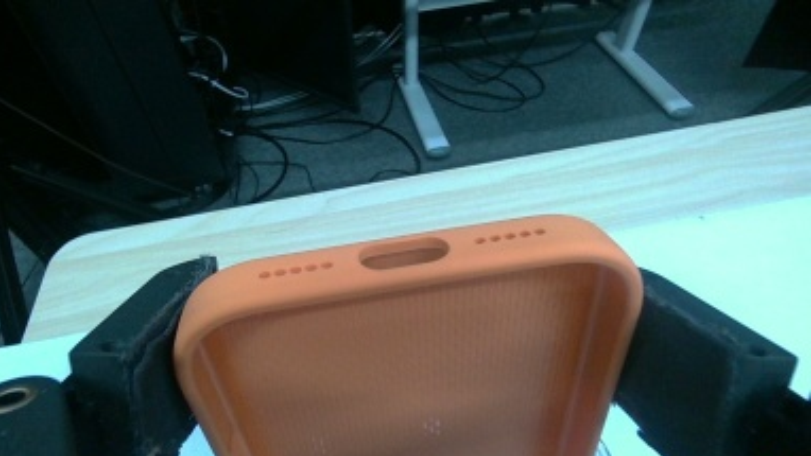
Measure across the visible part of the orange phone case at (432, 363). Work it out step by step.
Actual span ≈ 7.6 cm
Endpoints: (177, 369), (623, 360)
Span in pixels = √((623 − 177)² + (369 − 360)²) = 446 px
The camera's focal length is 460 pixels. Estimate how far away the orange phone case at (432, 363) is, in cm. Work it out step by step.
Depth = focal length × actual span / span in pixels = 460 × 7.6 / 446 = 7.8 cm
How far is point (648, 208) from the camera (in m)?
0.295
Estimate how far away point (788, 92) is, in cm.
113.0
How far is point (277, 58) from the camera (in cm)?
134.2
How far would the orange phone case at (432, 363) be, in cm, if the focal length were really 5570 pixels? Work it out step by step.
Depth = focal length × actual span / span in pixels = 5570 × 7.6 / 446 = 94.9 cm
